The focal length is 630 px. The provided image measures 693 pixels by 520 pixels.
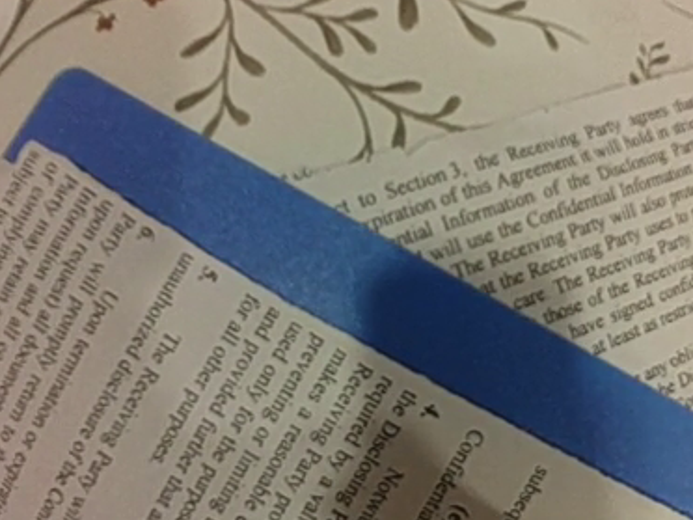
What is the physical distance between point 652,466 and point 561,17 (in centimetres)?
9.1

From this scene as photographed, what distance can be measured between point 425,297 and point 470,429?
0.078 ft

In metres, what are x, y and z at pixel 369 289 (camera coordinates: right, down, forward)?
(0.004, 0.005, 0.107)

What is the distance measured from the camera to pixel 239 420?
0.101 m

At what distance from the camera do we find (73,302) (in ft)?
0.344

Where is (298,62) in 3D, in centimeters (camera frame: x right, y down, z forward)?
(-0.9, -3.7, 11.6)

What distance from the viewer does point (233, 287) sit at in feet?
0.349

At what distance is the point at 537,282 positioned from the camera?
4.31 inches

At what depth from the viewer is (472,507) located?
0.325 ft

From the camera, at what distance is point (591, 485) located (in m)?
0.100

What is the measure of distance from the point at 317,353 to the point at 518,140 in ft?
0.176

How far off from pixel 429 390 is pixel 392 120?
0.160 feet

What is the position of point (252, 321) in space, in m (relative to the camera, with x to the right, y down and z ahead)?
(-0.016, 0.010, 0.105)

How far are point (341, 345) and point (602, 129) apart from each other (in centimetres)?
6.6

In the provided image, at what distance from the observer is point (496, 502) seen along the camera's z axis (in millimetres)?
99

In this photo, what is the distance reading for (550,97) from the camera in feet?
0.382

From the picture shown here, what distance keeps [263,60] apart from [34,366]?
6.9cm

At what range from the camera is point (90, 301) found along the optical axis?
0.105 meters
